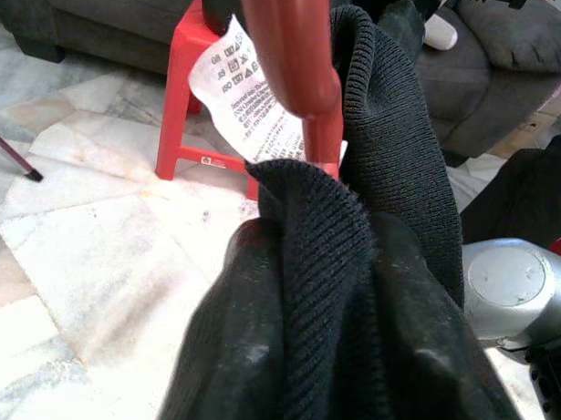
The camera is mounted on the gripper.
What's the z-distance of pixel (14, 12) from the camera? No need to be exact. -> ~1067 mm
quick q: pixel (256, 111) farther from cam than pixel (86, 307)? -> no
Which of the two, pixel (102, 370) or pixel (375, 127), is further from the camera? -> pixel (102, 370)
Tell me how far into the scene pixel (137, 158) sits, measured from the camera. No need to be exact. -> ~1068 mm
